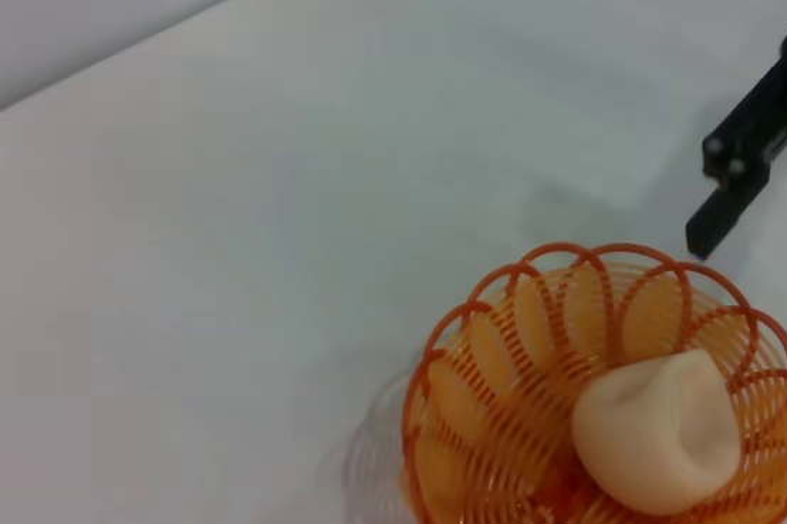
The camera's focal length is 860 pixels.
For the pastry at <658, 432>, the width is 6.3 centimetres.
From where the picture was taken, the basket at <483, 460> is about 32.1 centimetres away.
The distance from the camera to the pastry at <658, 432> is 30.6 centimetres.
